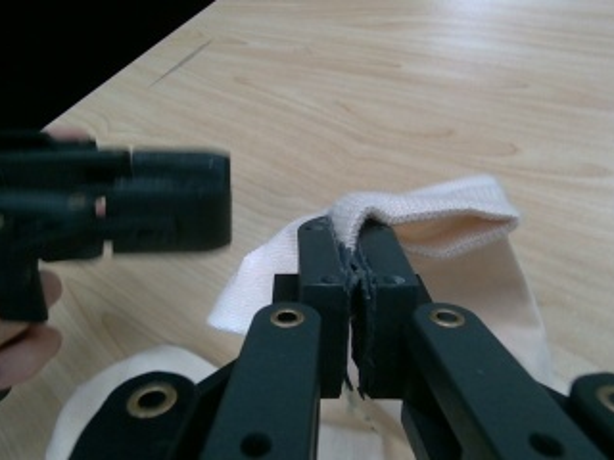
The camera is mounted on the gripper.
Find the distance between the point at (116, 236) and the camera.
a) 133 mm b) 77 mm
a

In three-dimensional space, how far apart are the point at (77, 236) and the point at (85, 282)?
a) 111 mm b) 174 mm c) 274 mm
b

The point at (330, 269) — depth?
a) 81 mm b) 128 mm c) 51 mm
a

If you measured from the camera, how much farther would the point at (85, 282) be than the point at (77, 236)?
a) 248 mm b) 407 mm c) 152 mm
c

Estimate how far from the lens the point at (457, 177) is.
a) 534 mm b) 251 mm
b

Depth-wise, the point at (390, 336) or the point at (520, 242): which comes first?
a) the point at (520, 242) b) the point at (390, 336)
b

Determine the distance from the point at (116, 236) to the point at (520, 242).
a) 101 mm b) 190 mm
b

